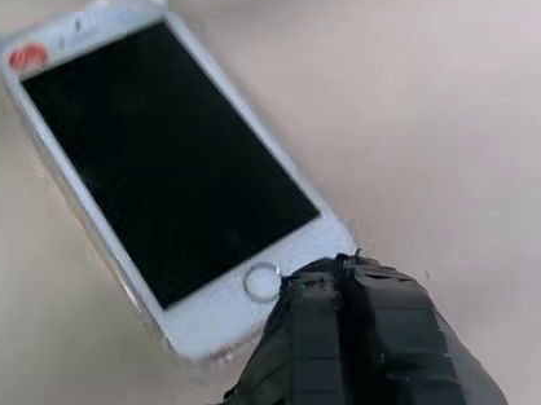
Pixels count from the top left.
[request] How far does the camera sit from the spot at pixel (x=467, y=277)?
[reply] 146 mm
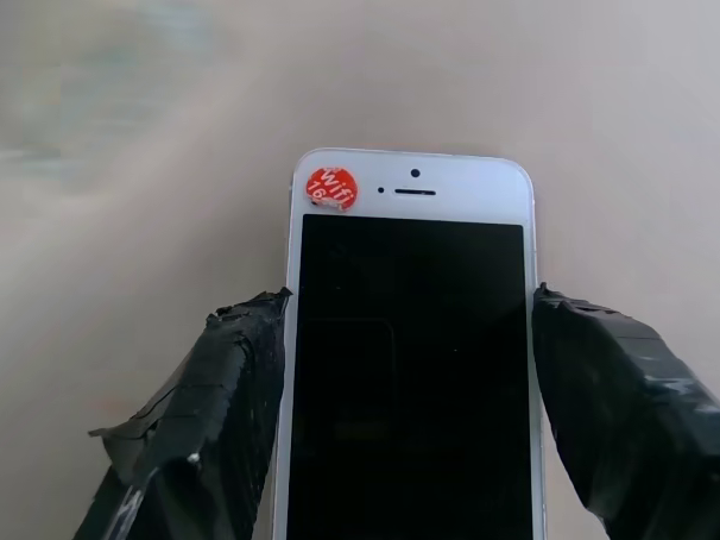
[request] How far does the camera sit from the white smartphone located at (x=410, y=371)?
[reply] 98 mm
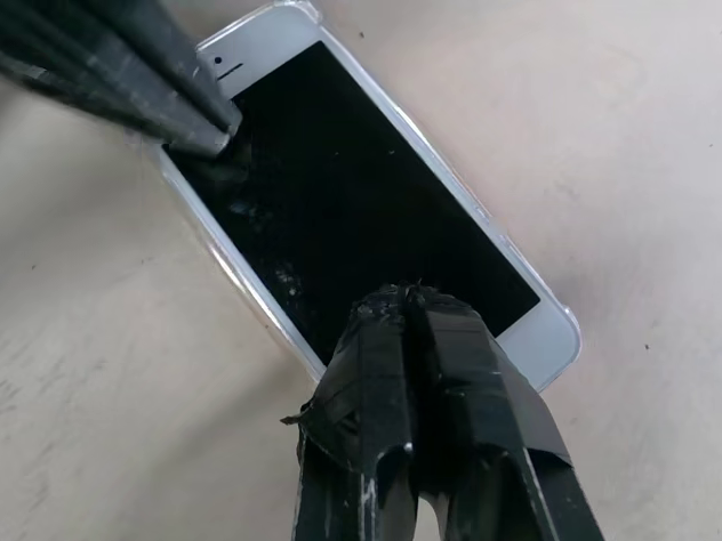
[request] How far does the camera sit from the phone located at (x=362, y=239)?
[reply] 111 mm
